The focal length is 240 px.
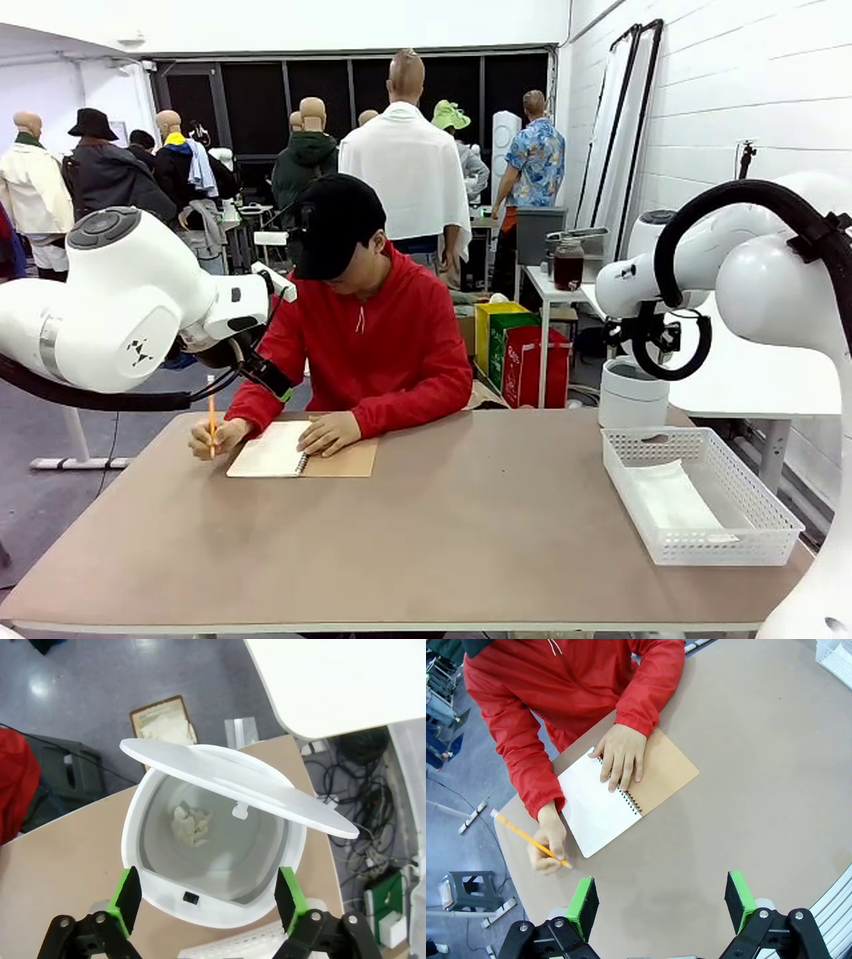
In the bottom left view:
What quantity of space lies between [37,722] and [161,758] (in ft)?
5.329

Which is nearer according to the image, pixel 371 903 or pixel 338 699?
pixel 338 699

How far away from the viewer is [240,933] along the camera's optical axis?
0.304 metres

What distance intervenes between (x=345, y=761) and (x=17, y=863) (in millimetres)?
1387

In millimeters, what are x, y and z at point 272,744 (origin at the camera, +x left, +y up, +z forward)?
(-78, 79, 307)

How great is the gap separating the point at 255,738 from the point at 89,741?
2.905ft

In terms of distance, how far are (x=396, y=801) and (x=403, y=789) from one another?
0.083m

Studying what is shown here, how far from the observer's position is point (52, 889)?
0.305 metres

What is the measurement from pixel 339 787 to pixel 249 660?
0.858 metres

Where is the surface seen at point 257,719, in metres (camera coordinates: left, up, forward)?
(-0.226, 0.434, 1.177)

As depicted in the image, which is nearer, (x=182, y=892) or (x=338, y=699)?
(x=182, y=892)

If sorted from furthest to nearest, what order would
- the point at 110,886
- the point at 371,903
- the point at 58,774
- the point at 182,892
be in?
the point at 371,903 > the point at 58,774 > the point at 110,886 > the point at 182,892

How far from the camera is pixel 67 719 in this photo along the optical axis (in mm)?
1172

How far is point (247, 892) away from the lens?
0.632ft

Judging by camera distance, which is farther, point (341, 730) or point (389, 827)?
point (389, 827)

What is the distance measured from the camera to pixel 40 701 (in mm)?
1171

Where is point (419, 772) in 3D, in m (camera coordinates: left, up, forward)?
(-1.113, 0.171, 0.950)

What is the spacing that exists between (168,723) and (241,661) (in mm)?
588

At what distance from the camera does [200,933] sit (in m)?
0.305

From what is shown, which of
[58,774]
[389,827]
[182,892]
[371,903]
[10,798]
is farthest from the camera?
[389,827]

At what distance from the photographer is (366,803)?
1.151m

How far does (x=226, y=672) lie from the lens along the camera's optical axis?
118.0 centimetres

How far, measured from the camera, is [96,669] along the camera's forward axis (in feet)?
3.851
